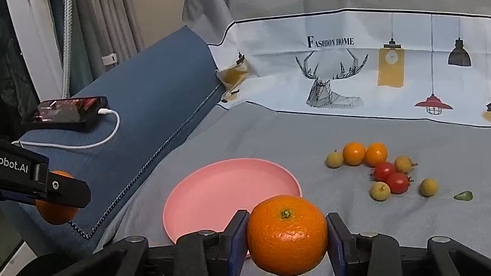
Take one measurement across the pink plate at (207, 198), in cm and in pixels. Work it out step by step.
Physical size ≈ 19.5 cm
Edge pixels: (163, 220), (283, 167)
Size in pixels = √((283 − 163)² + (220 − 167)²) = 131 px
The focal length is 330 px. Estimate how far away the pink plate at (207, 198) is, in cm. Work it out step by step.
Depth = focal length × physical size ÷ size in pixels = 330 × 19.5 ÷ 131 = 49.1 cm
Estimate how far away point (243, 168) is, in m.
0.52
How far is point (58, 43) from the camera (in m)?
0.86
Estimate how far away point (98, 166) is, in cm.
41.4
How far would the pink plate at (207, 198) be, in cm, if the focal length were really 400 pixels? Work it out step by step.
Depth = focal length × physical size ÷ size in pixels = 400 × 19.5 ÷ 131 = 59.5 cm
